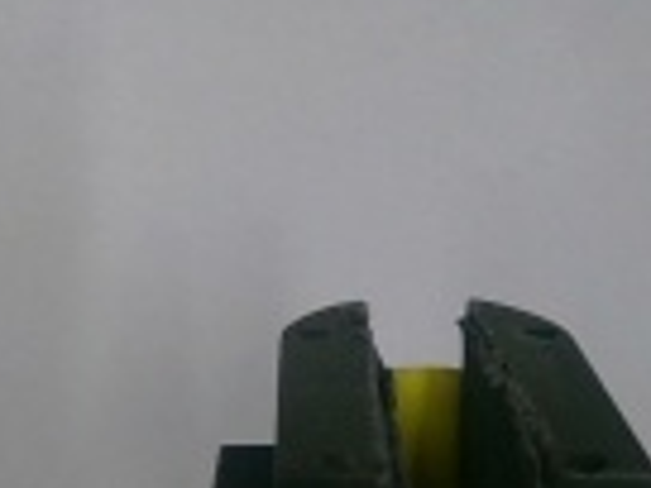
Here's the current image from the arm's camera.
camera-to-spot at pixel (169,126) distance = 183 mm.
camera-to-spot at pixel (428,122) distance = 185 mm.
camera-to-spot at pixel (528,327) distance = 105 mm.
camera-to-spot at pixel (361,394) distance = 91 mm.
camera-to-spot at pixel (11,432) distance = 163 mm.
